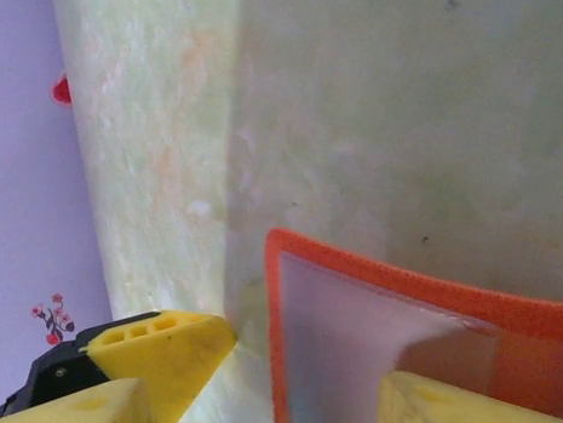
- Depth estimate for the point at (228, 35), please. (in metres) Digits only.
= 0.160
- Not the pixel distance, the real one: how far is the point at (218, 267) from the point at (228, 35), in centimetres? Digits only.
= 10.1
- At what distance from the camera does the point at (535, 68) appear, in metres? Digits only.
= 0.078
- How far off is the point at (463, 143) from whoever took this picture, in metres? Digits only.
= 0.092
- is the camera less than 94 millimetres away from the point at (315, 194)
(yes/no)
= no
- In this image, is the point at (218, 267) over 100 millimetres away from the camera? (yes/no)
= yes
